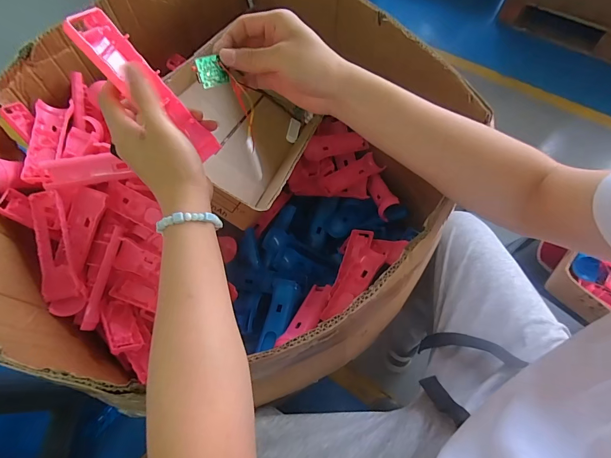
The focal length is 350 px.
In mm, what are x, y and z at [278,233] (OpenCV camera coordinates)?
(-52, 9, 671)

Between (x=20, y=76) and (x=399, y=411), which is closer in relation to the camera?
(x=399, y=411)

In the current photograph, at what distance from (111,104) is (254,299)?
14.47 inches

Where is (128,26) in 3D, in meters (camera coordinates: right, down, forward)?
(-0.324, -0.371, 0.634)

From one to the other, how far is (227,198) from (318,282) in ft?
0.92

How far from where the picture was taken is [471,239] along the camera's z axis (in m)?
0.60

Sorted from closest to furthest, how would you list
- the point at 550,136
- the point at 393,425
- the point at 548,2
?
the point at 393,425, the point at 548,2, the point at 550,136

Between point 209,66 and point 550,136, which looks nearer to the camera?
point 209,66

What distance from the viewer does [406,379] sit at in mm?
961

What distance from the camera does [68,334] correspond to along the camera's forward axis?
1.556 ft

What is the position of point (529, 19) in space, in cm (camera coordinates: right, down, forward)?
(97.6, -91.2, 150.6)

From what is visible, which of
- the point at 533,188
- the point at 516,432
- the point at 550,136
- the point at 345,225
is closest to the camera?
the point at 516,432

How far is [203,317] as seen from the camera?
0.906ft

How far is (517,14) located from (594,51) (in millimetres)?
352

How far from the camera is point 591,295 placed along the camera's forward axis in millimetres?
517

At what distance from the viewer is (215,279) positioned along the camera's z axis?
0.30 m

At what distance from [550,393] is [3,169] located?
0.72m

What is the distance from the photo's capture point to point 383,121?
337mm

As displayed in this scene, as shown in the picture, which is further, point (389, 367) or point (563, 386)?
point (389, 367)

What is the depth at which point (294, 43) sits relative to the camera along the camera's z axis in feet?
1.01

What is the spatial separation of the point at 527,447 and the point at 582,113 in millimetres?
1764

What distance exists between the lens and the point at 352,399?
0.96 meters

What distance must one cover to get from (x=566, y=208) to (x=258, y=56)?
31.5cm
